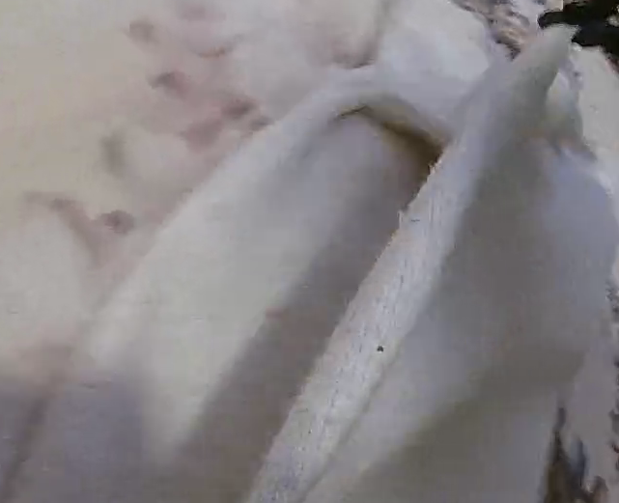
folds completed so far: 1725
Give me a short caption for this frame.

Close-up of folded pale fabric

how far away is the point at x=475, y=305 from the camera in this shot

The camera is separated from the point at x=475, y=305 by 303 mm.

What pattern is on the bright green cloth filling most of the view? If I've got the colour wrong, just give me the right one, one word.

White

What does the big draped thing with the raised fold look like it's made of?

It looks like a soft woven or knit fabric.

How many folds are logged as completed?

1725 folds

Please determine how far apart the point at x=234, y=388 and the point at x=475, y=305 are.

The distance separating the point at x=234, y=388 and the point at x=475, y=305 is roughly 155 mm.

